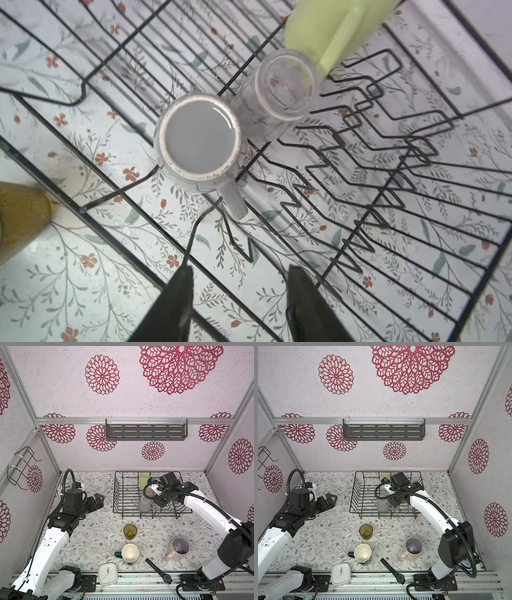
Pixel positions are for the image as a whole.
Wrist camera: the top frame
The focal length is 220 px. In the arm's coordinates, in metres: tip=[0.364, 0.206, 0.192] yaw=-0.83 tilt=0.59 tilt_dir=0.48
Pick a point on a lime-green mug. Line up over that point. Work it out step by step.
Lime-green mug: pixel (338, 7)
Where the gripper would land: (215, 213)
Error right in the picture ≈ 0.095 m
Error up in the picture ≈ 0.178 m
Picture right, in the arm's axes = (cos(yaw), sin(yaw)) = (cos(-0.83), sin(-0.83)) = (0.675, -0.738)
Picture up, in the arm's axes = (-sin(yaw), cos(yaw)) = (0.738, 0.675)
Move = error right × picture right + error up × picture up = 0.095 × (0.675, -0.738) + 0.178 × (0.738, 0.675) = (0.195, 0.050) m
Target = tip + move = (0.364, 0.206) + (0.195, 0.050) = (0.559, 0.256) m
Length of the move = √(0.195² + 0.050²) = 0.201 m
Lined up already (within 0.02 m)? 0.201 ≥ 0.02, so no
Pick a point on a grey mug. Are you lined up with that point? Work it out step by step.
Grey mug: pixel (201, 136)
Where the gripper would land: (215, 213)
Error right in the picture ≈ -0.019 m
Error up in the picture ≈ 0.066 m
Picture right, in the arm's axes = (cos(yaw), sin(yaw)) = (cos(-0.83), sin(-0.83)) = (0.675, -0.738)
Picture up, in the arm's axes = (-sin(yaw), cos(yaw)) = (0.738, 0.675)
Move = error right × picture right + error up × picture up = -0.019 × (0.675, -0.738) + 0.066 × (0.738, 0.675) = (0.036, 0.059) m
Target = tip + move = (0.364, 0.206) + (0.036, 0.059) = (0.400, 0.265) m
Length of the move = √(0.036² + 0.059²) = 0.069 m
Lined up (within 0.02 m)? 0.069 ≥ 0.02, so no
